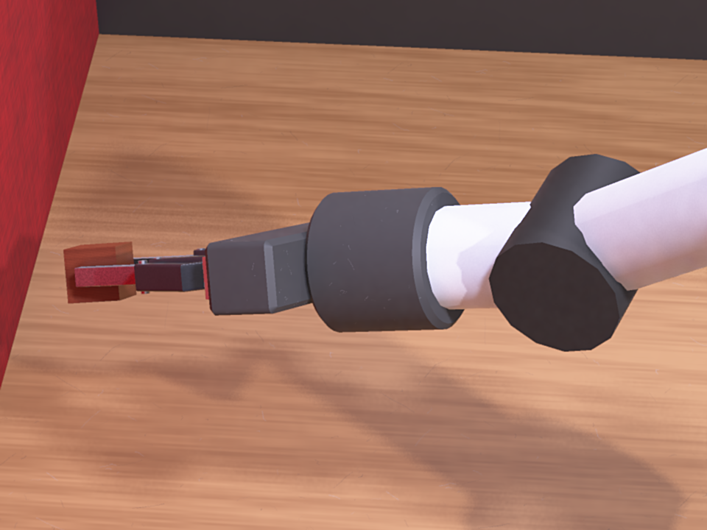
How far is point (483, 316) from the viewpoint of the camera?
1.525 meters

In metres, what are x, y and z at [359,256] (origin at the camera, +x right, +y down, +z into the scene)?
(0.003, -0.004, 1.216)

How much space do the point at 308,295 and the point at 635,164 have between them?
1.493ft

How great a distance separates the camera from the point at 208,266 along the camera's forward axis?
121.5cm

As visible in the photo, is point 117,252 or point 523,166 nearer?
point 117,252

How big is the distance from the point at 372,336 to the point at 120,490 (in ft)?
0.627

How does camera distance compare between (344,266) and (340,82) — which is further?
(340,82)

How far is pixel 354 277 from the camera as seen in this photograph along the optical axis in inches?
47.96

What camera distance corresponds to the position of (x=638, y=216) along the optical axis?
113.4 centimetres

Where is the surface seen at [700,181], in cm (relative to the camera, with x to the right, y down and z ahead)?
(15.3, -3.7, 110.2)

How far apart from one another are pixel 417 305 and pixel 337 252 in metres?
0.048

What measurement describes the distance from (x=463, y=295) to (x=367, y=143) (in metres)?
0.452

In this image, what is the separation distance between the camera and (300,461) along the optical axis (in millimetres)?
1435

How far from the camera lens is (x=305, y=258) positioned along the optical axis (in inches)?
48.42

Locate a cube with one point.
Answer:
(94, 259)

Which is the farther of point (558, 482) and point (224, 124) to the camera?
point (224, 124)

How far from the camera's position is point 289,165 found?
163.7 cm

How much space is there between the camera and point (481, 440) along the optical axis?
1.446 m
